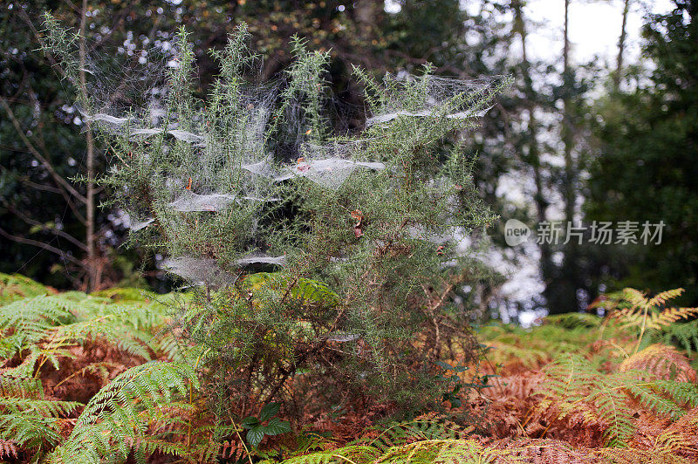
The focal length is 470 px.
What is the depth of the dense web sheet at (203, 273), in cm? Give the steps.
Endpoints: (161, 265), (235, 277)
True span ≈ 25.1 cm
Span in pixels = √((235 - 161)² + (277 - 265)²) = 75 px
Depth = focal length · true span / span in pixels = 470 · 25.1 / 75 = 157.3 cm
